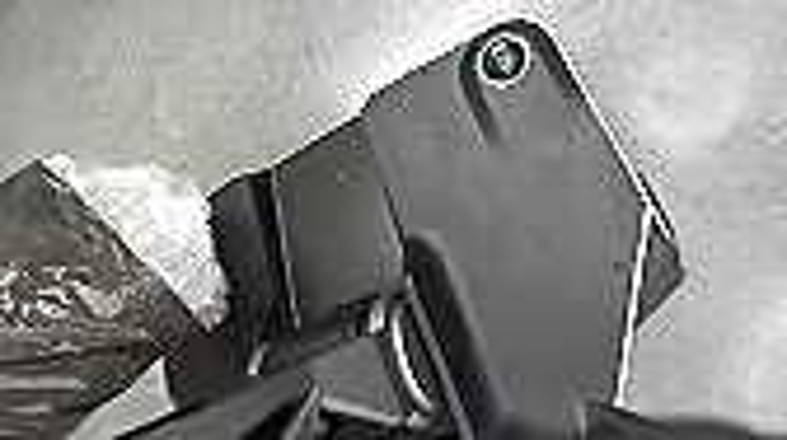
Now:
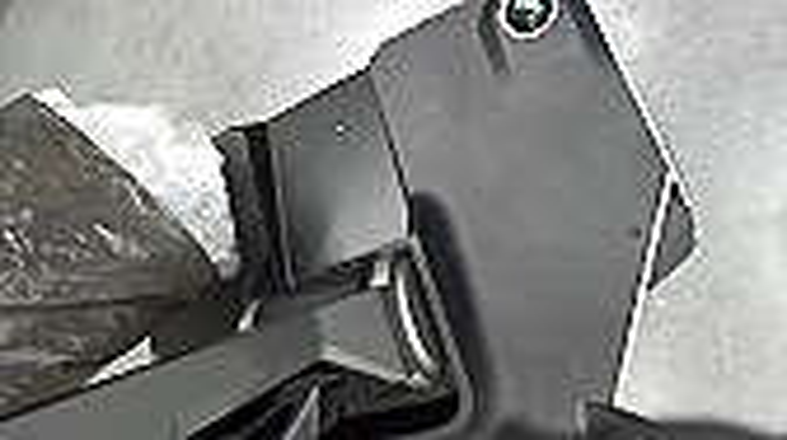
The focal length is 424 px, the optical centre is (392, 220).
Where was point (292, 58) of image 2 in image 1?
[375, 43]
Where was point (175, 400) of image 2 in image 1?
out of view
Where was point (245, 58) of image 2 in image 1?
[330, 22]
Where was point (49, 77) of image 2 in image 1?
out of view
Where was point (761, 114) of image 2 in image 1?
out of view
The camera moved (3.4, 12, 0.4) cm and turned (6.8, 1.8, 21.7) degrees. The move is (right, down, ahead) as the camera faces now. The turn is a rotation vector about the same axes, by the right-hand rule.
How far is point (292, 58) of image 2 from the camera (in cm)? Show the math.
Match in image 1: (375, 43)
Lens distortion: small
Corrected for the turn = (375, 43) rotated by (-6.8, -1.8, -21.7) degrees = (310, 118)
Disparity in y = 118 − 58 = 60 px
Pixels from centre = 118 − 220 = -102 px
Depth = (focal length × move down − pixels from centre × move ahead) ÷ disparity = (424 × 12 − (-102) × 0.4) ÷ 60 = (5088 − (-40.8)) ÷ 60 = 5128.8 ÷ 60 = 85.5 cm
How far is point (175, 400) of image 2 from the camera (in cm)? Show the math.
Match in image 1: out of view, so can't triangulate
Depth ≈ 19.1 cm
